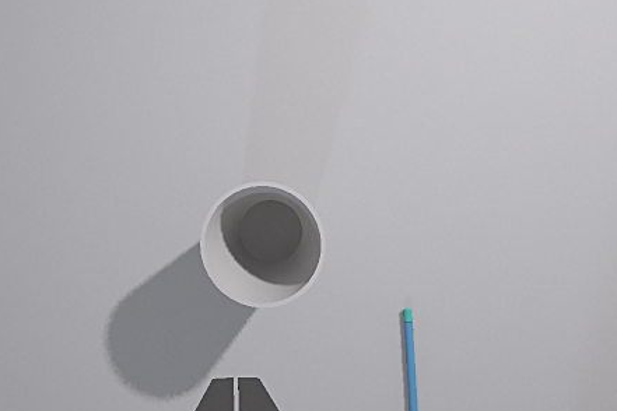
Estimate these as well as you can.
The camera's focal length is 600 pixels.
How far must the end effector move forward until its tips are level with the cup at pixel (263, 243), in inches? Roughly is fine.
13in
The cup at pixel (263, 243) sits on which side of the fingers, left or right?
Right
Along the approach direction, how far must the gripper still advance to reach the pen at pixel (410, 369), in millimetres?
254mm
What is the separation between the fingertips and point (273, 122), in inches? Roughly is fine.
15in
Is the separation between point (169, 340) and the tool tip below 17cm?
No
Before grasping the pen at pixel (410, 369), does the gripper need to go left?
No
